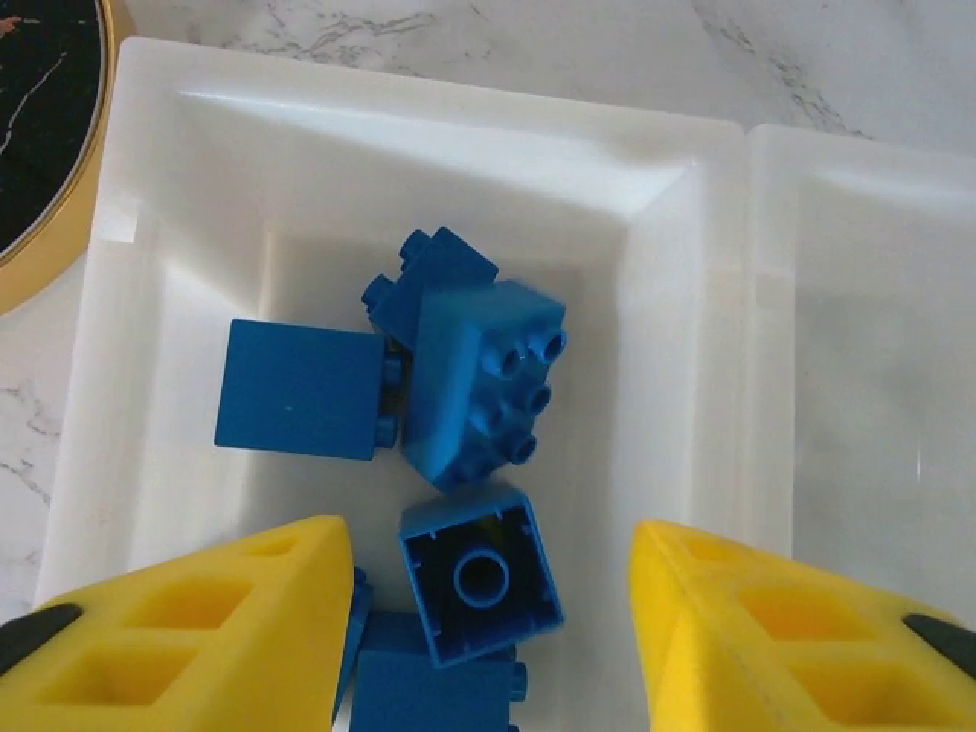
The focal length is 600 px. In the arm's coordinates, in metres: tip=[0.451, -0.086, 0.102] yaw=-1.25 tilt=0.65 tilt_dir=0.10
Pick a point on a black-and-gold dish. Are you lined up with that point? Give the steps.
Black-and-gold dish: pixel (38, 138)
Going straight down, the gripper lands at: (459, 510)
Error right in the picture ~ -0.112 m
Error up in the picture ~ 0.096 m
Picture right, in the arm's axes = (cos(yaw), sin(yaw)) = (cos(-1.25), sin(-1.25)) = (0.315, -0.949)
Picture up, in the arm's axes = (-sin(yaw), cos(yaw)) = (0.949, 0.315)
Move = error right * picture right + error up * picture up = -0.112 * (0.315, -0.949) + 0.096 * (0.949, 0.315) = (0.056, 0.137) m
New position = tip + move = (0.451, -0.086) + (0.056, 0.137) = (0.507, 0.051) m
Distance to move = sqrt(0.056**2 + 0.137**2) = 0.148 m
Lined up (within 0.02 m)? 0.148 >= 0.02, so no
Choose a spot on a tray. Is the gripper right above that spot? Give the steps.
Tray: pixel (671, 260)
Going straight down, the gripper lands at: (459, 510)
Error right in the picture ~ 0.042 m
Error up in the picture ~ 0.056 m
Picture right, in the arm's axes = (cos(yaw), sin(yaw)) = (cos(-1.25), sin(-1.25)) = (0.315, -0.949)
Picture up, in the arm's axes = (-sin(yaw), cos(yaw)) = (0.949, 0.315)
Move = error right * picture right + error up * picture up = 0.042 * (0.315, -0.949) + 0.056 * (0.949, 0.315) = (0.066, -0.022) m
New position = tip + move = (0.451, -0.086) + (0.066, -0.022) = (0.517, -0.108) m
Distance to move = sqrt(0.066**2 + (-0.022)**2) = 0.070 m
Lined up (within 0.02 m)? 0.070 >= 0.02, so no
